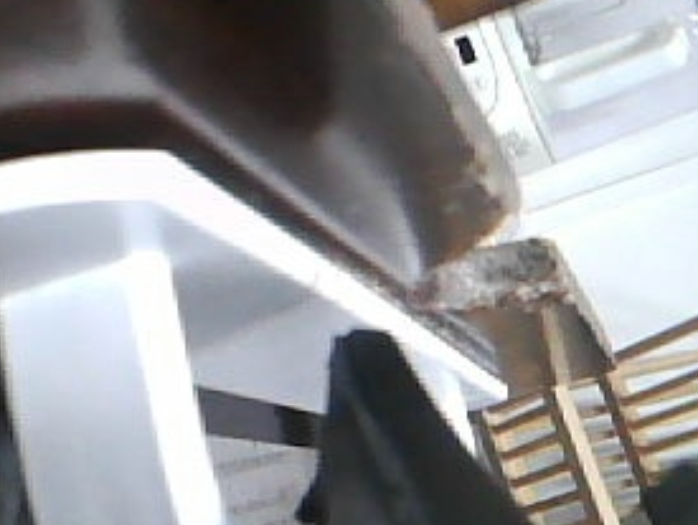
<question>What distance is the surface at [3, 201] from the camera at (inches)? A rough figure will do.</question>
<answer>About 3 in.</answer>
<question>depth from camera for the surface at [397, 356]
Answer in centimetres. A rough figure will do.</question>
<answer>I'd say 11 cm.</answer>
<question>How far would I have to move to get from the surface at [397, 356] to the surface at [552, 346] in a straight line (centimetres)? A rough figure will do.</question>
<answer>I'd say 19 cm.</answer>
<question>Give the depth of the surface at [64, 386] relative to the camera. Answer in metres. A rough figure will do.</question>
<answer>It's about 0.10 m away.</answer>
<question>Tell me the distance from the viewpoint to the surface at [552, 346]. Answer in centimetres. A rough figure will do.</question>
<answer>It's roughly 29 cm from the lens.</answer>
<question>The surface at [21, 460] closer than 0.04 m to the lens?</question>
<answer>no</answer>
